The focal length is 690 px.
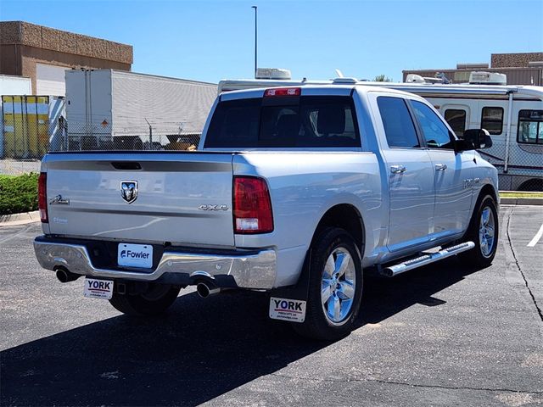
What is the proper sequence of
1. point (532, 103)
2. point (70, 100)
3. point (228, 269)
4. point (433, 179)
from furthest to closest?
1. point (70, 100)
2. point (532, 103)
3. point (433, 179)
4. point (228, 269)

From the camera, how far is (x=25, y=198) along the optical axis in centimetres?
1305

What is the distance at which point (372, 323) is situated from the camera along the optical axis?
239 inches

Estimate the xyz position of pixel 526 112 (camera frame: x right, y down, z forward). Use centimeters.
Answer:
(656, -235, 1769)

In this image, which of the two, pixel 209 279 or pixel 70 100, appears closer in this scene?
pixel 209 279

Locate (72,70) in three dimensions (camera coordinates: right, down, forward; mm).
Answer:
(-8046, -5370, 27781)

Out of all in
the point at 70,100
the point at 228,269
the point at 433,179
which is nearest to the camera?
the point at 228,269

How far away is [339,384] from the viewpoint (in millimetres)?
4582

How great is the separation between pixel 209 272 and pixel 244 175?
0.70m

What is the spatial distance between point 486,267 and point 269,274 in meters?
4.70

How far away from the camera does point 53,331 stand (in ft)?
19.3

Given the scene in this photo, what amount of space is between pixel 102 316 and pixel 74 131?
2268cm

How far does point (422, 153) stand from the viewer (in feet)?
22.5

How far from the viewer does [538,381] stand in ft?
15.2

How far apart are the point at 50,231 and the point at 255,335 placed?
1867mm

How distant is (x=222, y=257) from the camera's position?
459 cm

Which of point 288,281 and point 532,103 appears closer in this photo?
point 288,281

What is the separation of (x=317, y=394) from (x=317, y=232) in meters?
1.35

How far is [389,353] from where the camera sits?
5.23 metres

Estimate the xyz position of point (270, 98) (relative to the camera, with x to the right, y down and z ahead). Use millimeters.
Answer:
(-13, -1031, 6758)

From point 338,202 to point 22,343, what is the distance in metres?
2.78

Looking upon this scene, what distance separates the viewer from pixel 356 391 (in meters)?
4.46

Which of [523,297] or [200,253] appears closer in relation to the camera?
[200,253]
